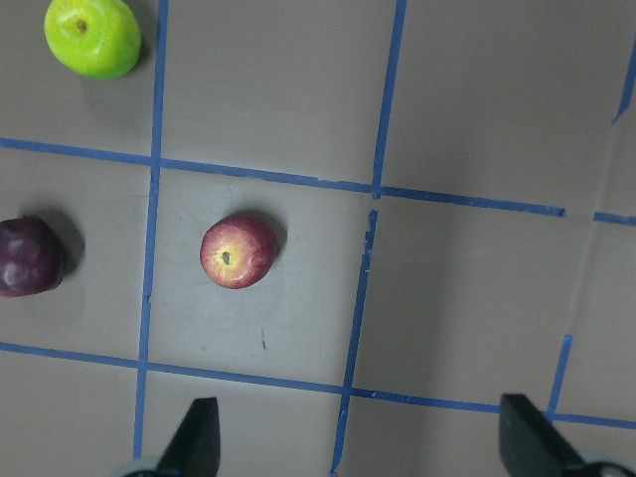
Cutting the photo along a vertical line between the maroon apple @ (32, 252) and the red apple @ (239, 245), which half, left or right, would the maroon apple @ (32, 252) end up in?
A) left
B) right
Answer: A
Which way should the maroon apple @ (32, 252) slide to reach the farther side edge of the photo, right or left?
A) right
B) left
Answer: A
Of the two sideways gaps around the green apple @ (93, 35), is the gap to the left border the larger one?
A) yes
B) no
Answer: B
